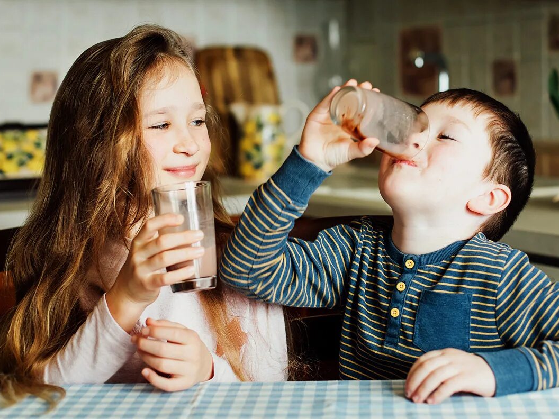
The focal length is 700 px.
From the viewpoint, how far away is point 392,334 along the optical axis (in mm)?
1001

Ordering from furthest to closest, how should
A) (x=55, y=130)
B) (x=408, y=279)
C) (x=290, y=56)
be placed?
(x=290, y=56)
(x=55, y=130)
(x=408, y=279)

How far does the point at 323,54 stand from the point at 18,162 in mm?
1437

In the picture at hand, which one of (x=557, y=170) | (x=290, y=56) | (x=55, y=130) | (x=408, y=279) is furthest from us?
(x=290, y=56)

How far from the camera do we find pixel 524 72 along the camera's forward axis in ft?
8.05

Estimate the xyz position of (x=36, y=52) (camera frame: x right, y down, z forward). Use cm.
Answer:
(-85, -55, 247)

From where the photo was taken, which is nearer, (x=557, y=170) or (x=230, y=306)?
(x=230, y=306)

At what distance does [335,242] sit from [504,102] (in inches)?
62.4

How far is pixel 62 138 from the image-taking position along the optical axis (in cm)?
119

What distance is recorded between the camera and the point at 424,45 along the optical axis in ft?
9.02

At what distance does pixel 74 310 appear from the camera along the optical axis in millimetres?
1098

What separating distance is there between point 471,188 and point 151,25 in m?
0.62

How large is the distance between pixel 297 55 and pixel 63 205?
198 cm

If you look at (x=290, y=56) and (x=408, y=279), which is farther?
(x=290, y=56)

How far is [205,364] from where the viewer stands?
900 millimetres

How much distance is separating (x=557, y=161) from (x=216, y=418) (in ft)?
6.30

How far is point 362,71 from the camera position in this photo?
3.01 metres

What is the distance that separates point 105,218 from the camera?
1.15 m

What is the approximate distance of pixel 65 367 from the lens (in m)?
0.96

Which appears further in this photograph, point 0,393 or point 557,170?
point 557,170

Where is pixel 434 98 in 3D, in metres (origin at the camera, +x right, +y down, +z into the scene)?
(0.23, -0.17, 1.05)

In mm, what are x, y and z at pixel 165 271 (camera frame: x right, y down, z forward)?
(-148, 80, 914)

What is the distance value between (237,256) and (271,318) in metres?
0.23
